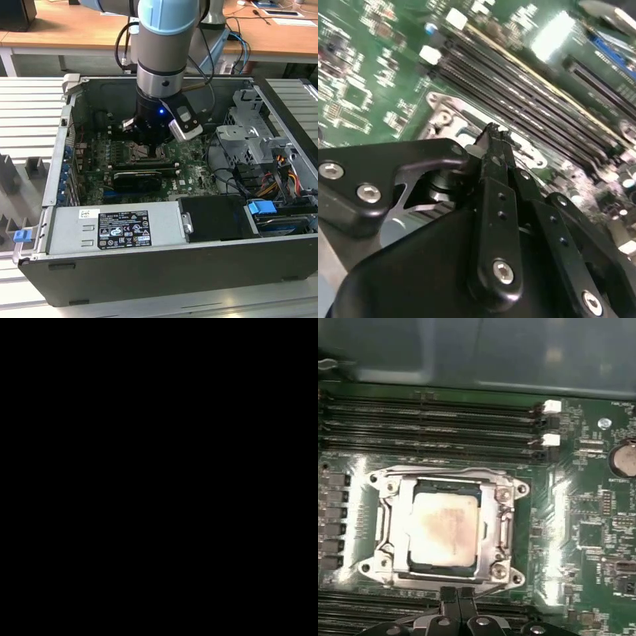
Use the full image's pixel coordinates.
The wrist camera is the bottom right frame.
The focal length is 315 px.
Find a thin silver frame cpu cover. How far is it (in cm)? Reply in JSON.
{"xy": [393, 526], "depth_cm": 19.2}
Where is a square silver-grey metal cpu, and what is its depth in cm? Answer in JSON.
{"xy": [443, 529], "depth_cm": 18.9}
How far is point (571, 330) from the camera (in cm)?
13.7
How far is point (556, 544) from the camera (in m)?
0.20
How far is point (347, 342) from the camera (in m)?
0.17
